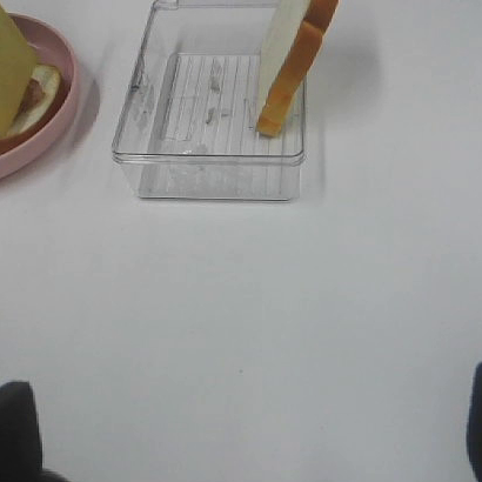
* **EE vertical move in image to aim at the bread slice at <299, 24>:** Up.
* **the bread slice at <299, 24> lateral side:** Right.
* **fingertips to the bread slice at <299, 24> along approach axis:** 31 cm.
